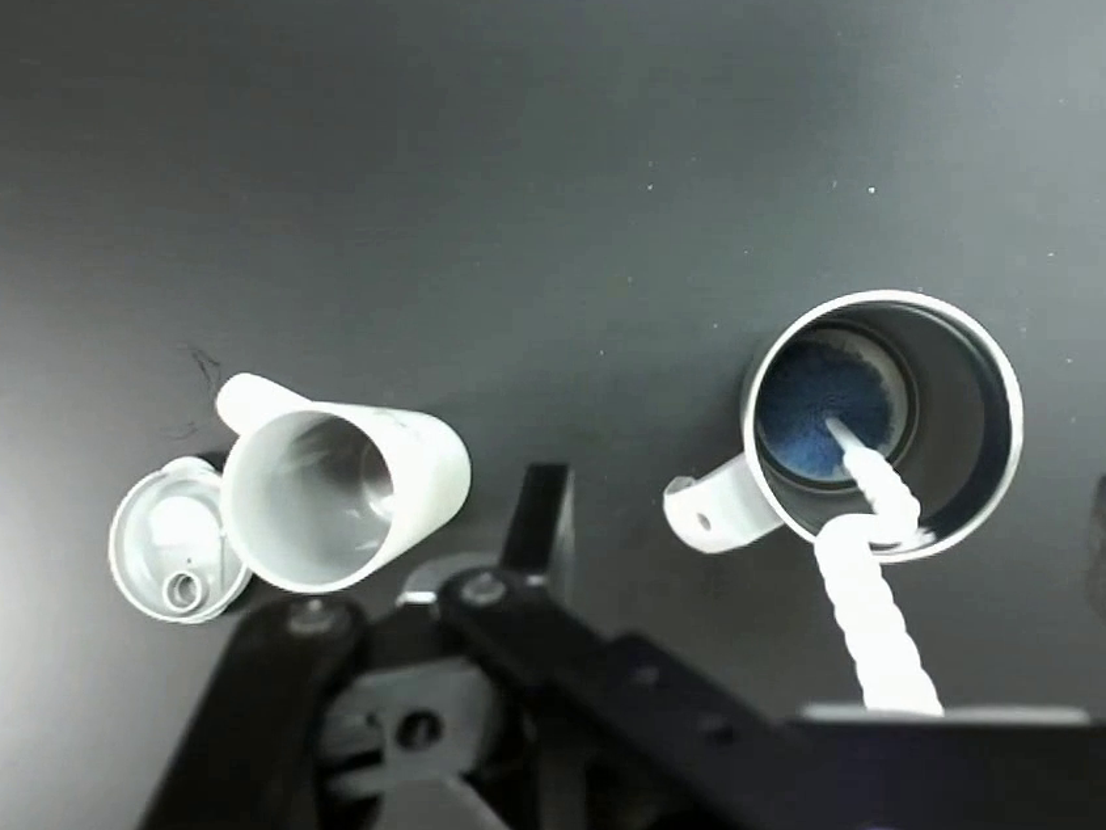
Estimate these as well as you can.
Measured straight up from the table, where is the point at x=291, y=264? It's 0 mm up.
